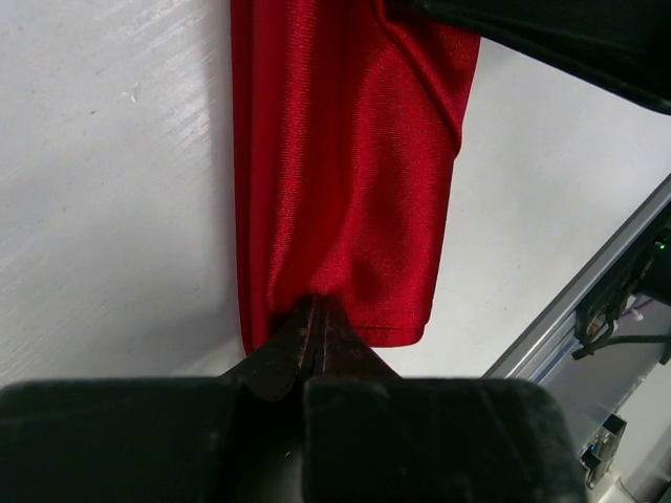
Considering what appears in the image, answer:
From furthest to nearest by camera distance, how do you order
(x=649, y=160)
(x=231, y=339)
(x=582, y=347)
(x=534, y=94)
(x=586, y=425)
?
(x=586, y=425)
(x=582, y=347)
(x=649, y=160)
(x=534, y=94)
(x=231, y=339)

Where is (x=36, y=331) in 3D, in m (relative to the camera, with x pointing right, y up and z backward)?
(-0.076, -0.019, -0.102)

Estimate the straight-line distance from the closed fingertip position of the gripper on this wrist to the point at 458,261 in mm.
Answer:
89

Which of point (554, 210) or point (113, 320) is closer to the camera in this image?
point (113, 320)

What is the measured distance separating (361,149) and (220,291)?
65 mm

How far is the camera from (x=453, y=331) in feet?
0.78

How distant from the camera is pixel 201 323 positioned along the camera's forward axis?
131mm

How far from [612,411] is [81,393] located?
91.1cm

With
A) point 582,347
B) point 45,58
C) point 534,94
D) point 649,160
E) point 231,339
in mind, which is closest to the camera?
point 45,58

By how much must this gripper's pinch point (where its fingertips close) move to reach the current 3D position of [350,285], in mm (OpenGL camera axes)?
(10, 6, -5)

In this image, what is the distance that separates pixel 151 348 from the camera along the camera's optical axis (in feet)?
0.41

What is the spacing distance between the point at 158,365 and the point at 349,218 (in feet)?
0.26

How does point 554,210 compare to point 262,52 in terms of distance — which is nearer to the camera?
point 262,52

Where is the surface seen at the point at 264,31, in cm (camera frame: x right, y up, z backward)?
(-1.8, 5.5, -10.0)

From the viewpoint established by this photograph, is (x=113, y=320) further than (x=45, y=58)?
Yes

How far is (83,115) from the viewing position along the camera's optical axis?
3.50 inches

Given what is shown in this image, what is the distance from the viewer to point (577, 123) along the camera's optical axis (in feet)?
0.71

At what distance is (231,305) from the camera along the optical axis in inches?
5.34

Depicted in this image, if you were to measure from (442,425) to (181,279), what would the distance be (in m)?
0.10

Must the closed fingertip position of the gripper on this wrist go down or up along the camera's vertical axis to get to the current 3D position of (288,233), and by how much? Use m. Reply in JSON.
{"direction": "up", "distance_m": 0.024}

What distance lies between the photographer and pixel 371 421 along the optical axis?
32mm

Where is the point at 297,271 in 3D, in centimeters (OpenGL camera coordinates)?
(-1.4, -0.5, -13.6)

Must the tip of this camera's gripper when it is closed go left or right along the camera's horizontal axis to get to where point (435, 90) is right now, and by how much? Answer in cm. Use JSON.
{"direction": "right", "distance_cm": 3.8}

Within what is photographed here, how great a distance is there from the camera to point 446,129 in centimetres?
14.4

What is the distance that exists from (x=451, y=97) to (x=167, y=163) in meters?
0.10

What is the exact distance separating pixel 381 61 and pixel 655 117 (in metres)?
0.26

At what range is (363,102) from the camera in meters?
0.13
